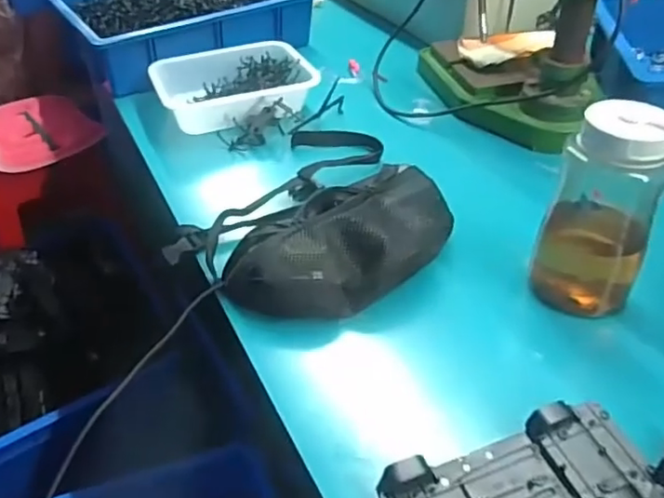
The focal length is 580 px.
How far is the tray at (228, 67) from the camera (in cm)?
93.2
